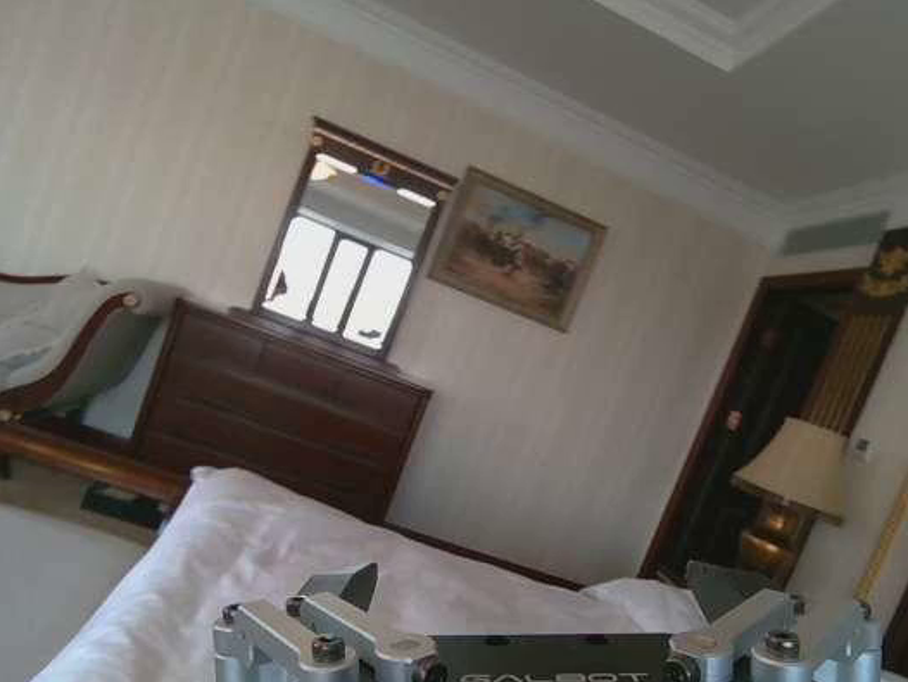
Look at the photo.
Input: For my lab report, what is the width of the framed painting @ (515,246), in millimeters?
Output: 804 millimeters.
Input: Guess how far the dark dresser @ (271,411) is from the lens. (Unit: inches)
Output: 115.7 inches.
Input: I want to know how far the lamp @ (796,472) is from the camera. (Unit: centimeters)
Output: 246.6 centimeters.
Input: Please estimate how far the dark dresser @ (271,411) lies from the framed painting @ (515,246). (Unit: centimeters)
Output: 146.9 centimeters.
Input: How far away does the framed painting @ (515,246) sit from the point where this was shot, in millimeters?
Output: 3478 millimeters.
